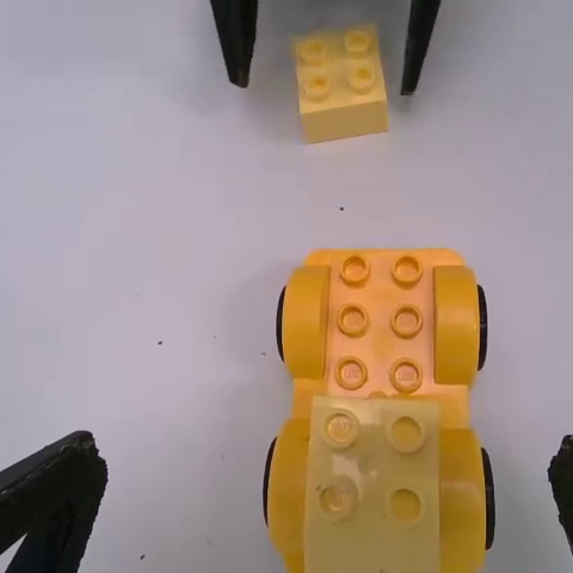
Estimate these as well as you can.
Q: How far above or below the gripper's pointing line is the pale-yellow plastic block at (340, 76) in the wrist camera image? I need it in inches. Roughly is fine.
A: up 3
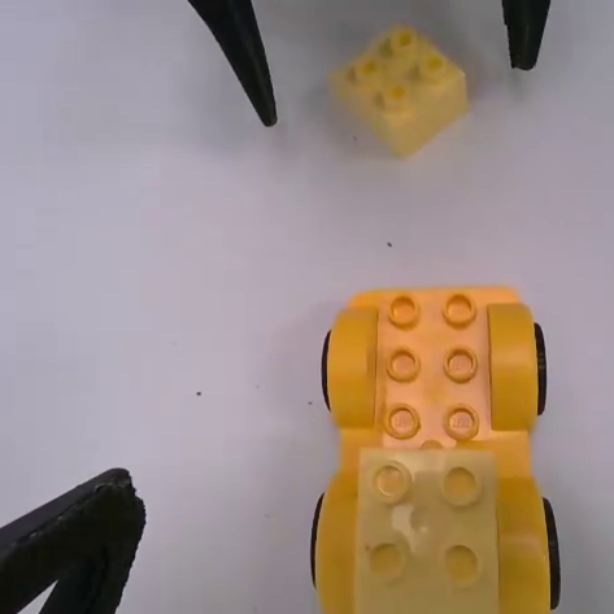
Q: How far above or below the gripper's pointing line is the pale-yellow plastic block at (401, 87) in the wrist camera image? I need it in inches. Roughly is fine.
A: up 3
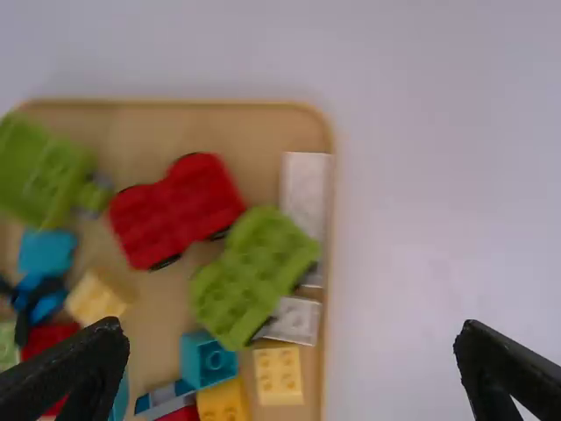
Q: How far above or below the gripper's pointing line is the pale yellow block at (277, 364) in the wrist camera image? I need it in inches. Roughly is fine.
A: down 5
